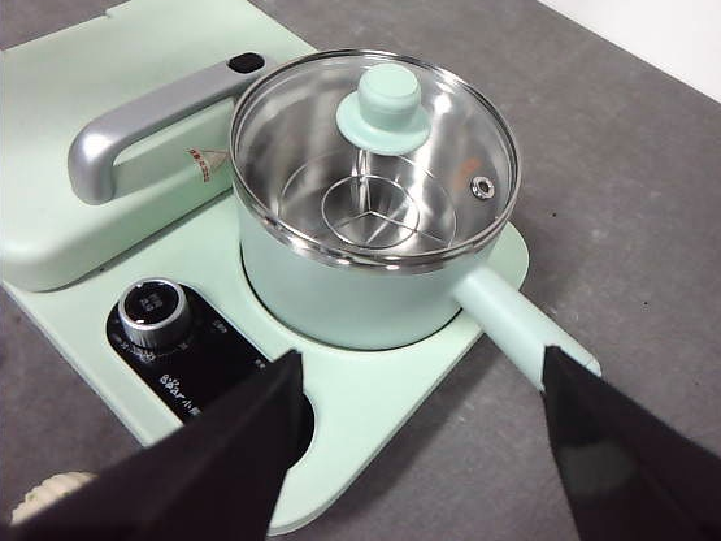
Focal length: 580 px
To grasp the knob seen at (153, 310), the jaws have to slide left.
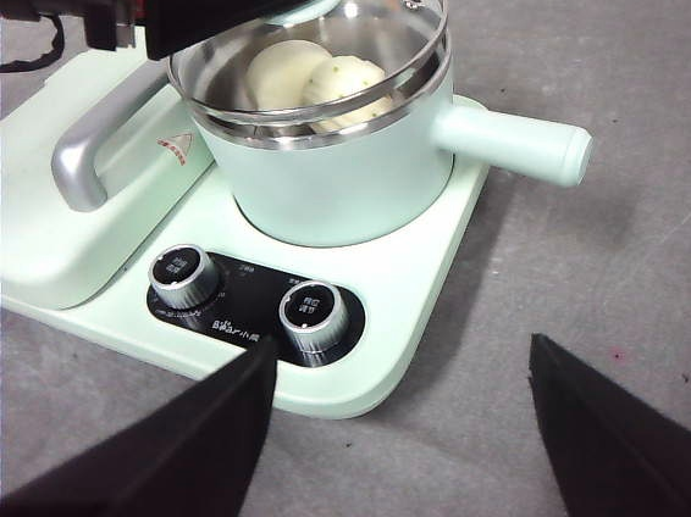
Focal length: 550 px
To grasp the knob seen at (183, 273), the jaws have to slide left.
